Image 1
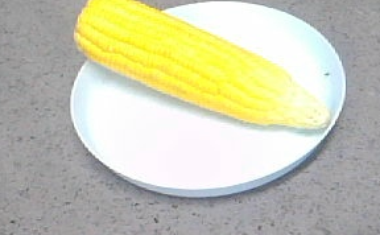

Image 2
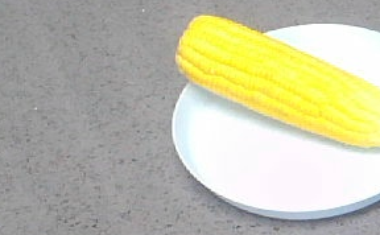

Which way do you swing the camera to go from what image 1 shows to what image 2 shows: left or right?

left

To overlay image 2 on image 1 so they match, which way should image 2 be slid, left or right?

left

